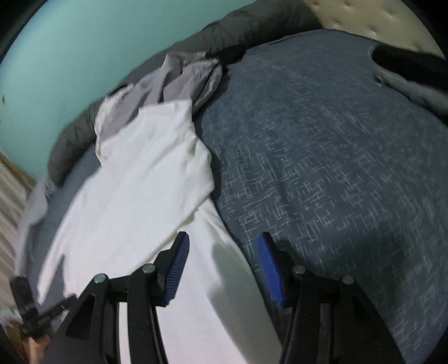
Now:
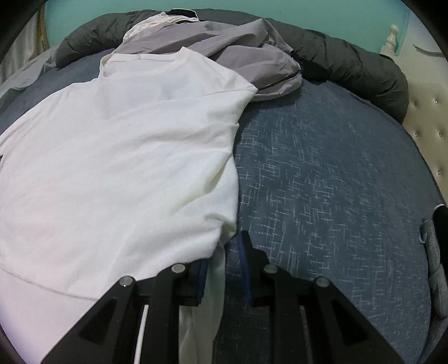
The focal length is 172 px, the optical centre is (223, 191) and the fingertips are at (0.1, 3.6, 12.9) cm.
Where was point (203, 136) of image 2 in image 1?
[179, 140]
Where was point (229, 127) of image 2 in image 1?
[189, 127]
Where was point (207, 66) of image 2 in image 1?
[161, 108]
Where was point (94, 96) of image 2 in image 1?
[110, 172]
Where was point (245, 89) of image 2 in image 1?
[185, 104]
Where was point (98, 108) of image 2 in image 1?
[116, 176]
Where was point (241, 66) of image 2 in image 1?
[179, 94]
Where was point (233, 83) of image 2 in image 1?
[178, 106]
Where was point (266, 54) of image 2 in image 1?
[186, 76]
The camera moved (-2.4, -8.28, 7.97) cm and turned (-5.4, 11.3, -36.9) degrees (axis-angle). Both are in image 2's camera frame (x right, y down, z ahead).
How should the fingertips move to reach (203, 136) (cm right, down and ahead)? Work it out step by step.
Same point in image 1: (179, 140)
Lens distortion: too large to triangulate
Depth: about 14.5 cm
Right of the camera: about -1.7 cm
Down from the camera: about -4.8 cm
Offset = (right, down, depth) - fingertips = (-1.7, -4.8, 14.5) - (0.1, 3.6, 12.9) = (-1.8, -8.4, 1.6) cm
Between the fingers? no
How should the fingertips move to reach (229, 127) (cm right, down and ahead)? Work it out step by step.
Same point in image 1: (189, 127)
Lens distortion: small
Corrected for the turn = (189, 127) rotated by (5.4, -11.3, 36.9) degrees = (208, 87)
Parallax in y = 87 - 127 = -40 px
Pixels from centre = 87 - 191 = -104 px
Depth = (focal length * move down - pixels from centre * move ahead) / parallax = (172 * (-8.28) - (-104) * 7.97) / (-40) = (-1424.16 - (-828.88)) / (-40) = -595.28 / (-40) = 14.9 cm
Right of the camera: about 0.6 cm
Down from the camera: about -5.8 cm
Offset = (right, down, depth) - fingertips = (0.6, -5.8, 14.9) - (0.1, 3.6, 12.9) = (0.5, -9.4, 2.0) cm
Between the fingers? no
